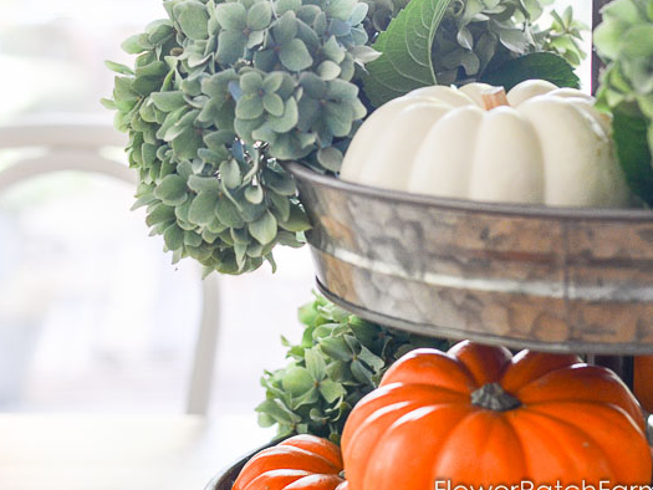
### distance from camera to the green leaf seen at (411, 42) in m?
0.616 m.

### In this picture, how far from the camera is the point at (210, 123) in m?
0.602 m.

### How far is the point at (547, 169) from where the picture was taken in m?
0.539 m.

### What depth does the camera see the white pumpkin seen at (491, 147) at in m?
0.540 m.

